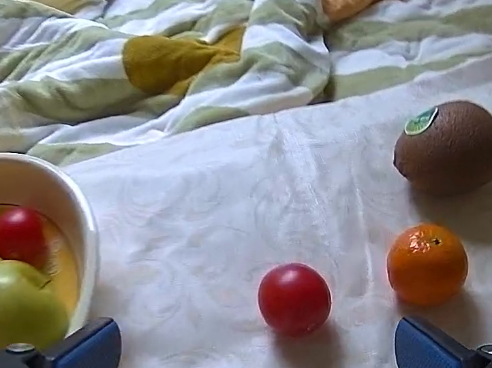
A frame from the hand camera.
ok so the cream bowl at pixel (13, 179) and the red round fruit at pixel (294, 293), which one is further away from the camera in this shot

The cream bowl is farther.

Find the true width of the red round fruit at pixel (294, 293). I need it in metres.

Maybe 0.031 m.

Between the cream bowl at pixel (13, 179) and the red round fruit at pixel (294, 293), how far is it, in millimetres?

approx 178 mm

